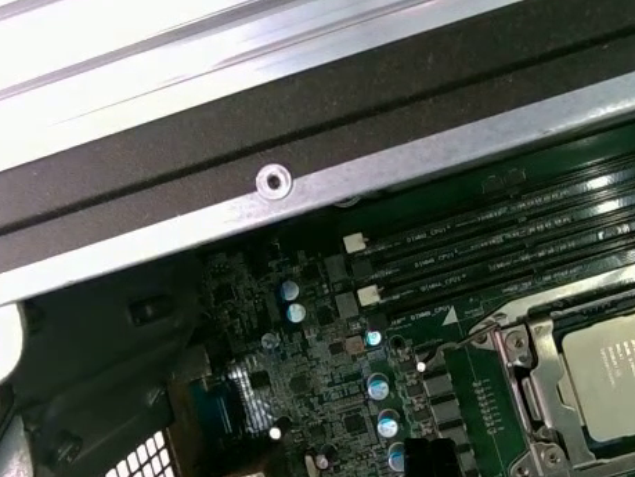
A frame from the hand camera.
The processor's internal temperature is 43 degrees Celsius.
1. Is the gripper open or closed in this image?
The state of the gripper cannot be determined, as its jaws are not clearly visible.
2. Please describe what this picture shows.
The picture shows the inside of a computer with a green circuit board carrying memory slots, capacitors and a processor in its socket, partly hidden beneath a metal-edged bar with a dark strip.
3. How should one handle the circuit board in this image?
By its edges, with antistatic precautions.
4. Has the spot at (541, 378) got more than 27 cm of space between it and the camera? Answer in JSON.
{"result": false}
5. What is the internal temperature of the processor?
The internal temperature of the processor is 43 degrees Celsius.
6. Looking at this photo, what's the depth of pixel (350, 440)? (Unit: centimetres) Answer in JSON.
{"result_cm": 22}
